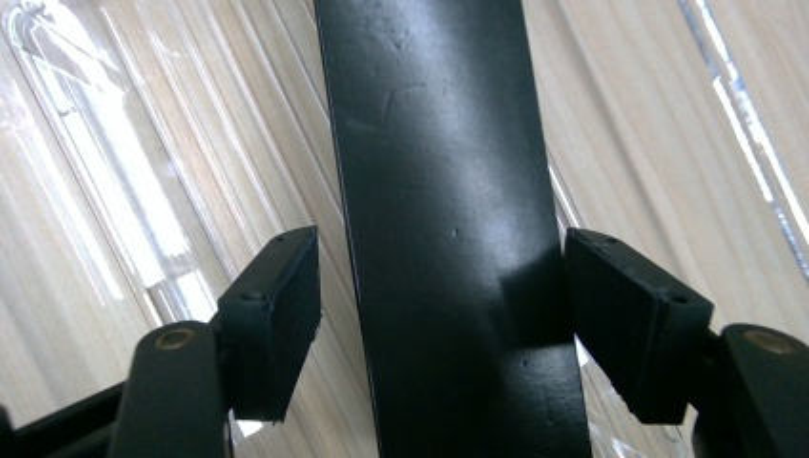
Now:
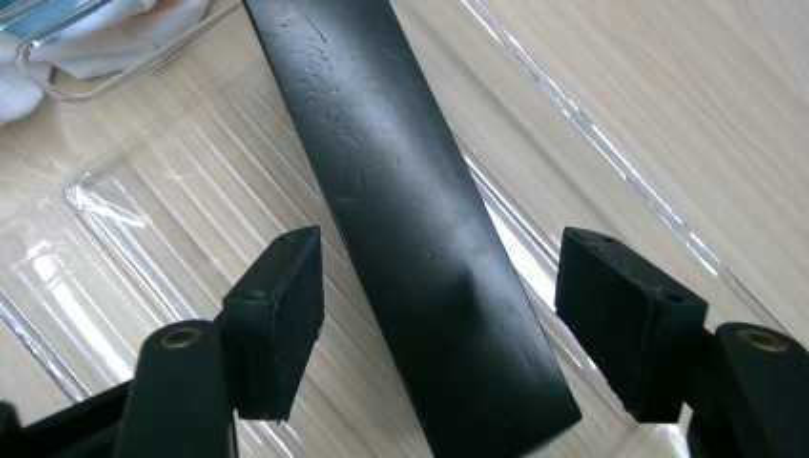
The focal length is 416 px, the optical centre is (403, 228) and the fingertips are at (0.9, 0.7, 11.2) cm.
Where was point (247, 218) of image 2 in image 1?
[231, 120]
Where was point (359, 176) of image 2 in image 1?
[387, 96]
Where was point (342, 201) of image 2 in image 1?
[354, 126]
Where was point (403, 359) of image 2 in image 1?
[380, 367]
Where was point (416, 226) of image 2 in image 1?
[449, 190]
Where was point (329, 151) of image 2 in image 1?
[353, 48]
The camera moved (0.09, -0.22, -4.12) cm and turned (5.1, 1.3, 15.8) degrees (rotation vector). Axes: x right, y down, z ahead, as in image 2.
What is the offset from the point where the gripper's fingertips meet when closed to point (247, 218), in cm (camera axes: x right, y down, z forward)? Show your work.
Same point in image 1: (231, 120)
Lens distortion: small
With the camera's turn undone = (231, 120) rotated by (-5.1, -1.3, -15.8) degrees = (205, 209)
Parallax in x = 205 − 247 = -42 px
Pixels from centre = 205 − 403 = -198 px
Depth = (focal length × move right − pixels from centre × move ahead) ÷ parallax = (416 × 0.09 − (-198) × (-4.12)) ÷ (-42) = (37.44 − 815.76) ÷ (-42) = -778.32 ÷ (-42) = 18.5 cm
Right of the camera = (x − centre x) × depth ÷ focal length = (247 − 403) × 18.5 ÷ 416 = -6.9 cm
Down from the camera = (y − centre y) × depth ÷ focal length = (218 − 228) × 18.5 ÷ 416 = -0.4 cm
Offset = (right, down, depth) − fingertips = (-6.9, -0.4, 18.5) − (0.9, 0.7, 11.2) = (-7.8, -1.1, 7.3) cm
Would the fingertips close on that exact spot? no
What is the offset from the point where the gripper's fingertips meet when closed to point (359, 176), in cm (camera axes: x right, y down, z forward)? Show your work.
Same point in image 1: (387, 96)
Lens distortion: small
With the camera's turn undone = (387, 96) rotated by (-5.1, -1.3, -15.8) degrees = (349, 145)
Parallax in y = 145 − 176 = -31 px
Pixels from centre = 145 − 228 = -83 px
Depth = (focal length × move down − pixels from centre × move ahead) ÷ parallax = (416 × (-0.22) − (-83) × (-4.12)) ÷ (-31) = (-91.52 − 341.96) ÷ (-31) = -433.48 ÷ (-31) = 14.0 cm
Right of the camera = (x − centre x) × depth ÷ focal length = (359 − 403) × 14.0 ÷ 416 = -1.5 cm
Down from the camera = (y − centre y) × depth ÷ focal length = (176 − 228) × 14.0 ÷ 416 = -1.8 cm
Offset = (right, down, depth) − fingertips = (-1.5, -1.8, 14.0) − (0.9, 0.7, 11.2) = (-2.4, -2.5, 2.8) cm
Would the fingertips close on that exact spot? no
